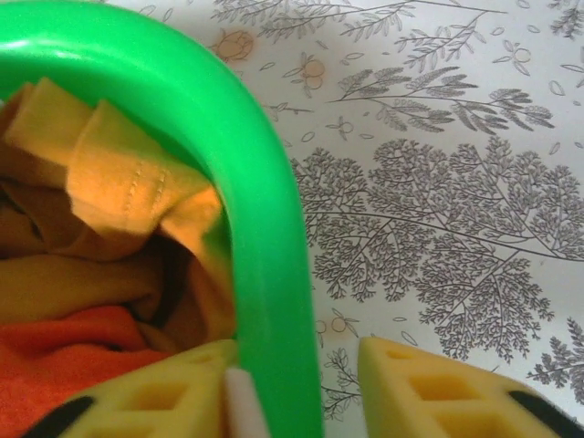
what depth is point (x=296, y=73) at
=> 18.6 cm.
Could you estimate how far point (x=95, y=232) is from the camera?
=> 11.7 cm.
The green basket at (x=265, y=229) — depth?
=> 8.6 cm.
